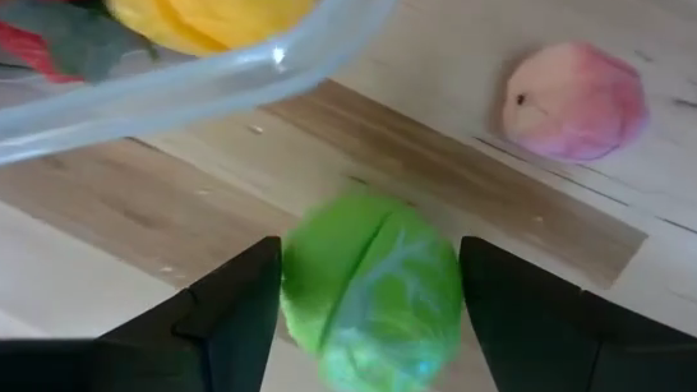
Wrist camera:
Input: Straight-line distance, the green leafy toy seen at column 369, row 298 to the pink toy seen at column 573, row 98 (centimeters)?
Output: I get 6.5 centimeters.
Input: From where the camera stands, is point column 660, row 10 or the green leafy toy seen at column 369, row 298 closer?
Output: Pretty sure it's the green leafy toy seen at column 369, row 298.
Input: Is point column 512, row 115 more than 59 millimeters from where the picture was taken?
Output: Yep.
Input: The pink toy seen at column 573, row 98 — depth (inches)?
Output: 3.7 inches.
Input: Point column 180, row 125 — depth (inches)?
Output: The depth is 5.2 inches.
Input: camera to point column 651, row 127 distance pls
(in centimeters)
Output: Roughly 11.8 centimeters.
